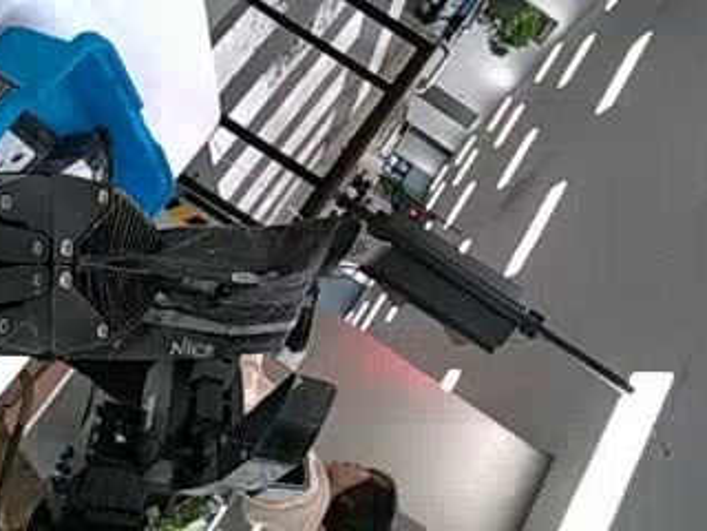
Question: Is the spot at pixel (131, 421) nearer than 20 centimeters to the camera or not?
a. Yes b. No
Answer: b

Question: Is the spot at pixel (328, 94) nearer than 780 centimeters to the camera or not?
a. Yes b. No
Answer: a

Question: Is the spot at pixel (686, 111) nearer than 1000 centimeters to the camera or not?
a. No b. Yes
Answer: b

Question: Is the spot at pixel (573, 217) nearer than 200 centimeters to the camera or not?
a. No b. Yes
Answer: a

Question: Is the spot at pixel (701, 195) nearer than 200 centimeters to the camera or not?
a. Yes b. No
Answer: b

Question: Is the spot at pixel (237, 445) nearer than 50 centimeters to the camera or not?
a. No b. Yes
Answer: b

